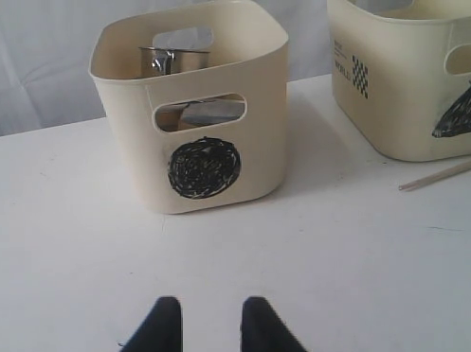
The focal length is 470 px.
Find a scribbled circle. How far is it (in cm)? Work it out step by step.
Location: (205, 165)
Opposite edges: (170, 179), (239, 156)
Apparent size = √((239 − 170)² + (179 − 156)²) = 73 px
True size ≈ 6.8 cm
Depth = focal length × true size / apparent size = 470 × 6.8 / 73 = 43.8 cm
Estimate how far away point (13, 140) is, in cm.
69.8
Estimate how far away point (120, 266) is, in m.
0.42
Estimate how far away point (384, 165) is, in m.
0.50
